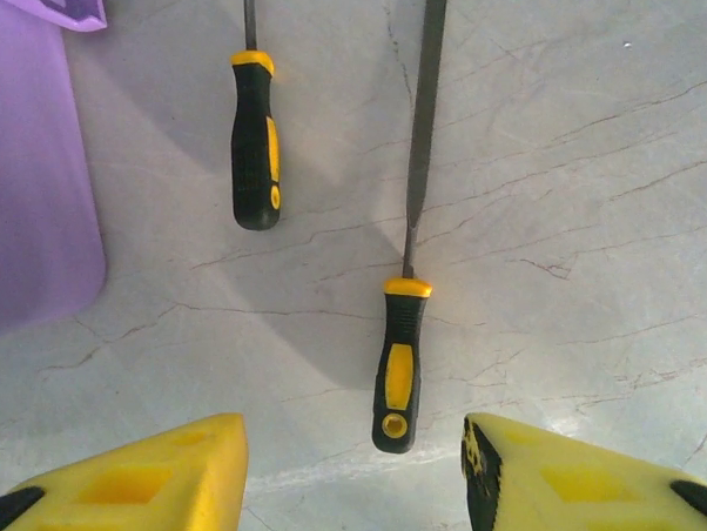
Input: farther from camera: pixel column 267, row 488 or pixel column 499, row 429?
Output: Pixel column 267, row 488.
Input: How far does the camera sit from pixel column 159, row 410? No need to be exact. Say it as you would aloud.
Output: Eighteen centimetres.
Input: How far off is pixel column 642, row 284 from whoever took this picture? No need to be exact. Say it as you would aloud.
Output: Sixteen centimetres.
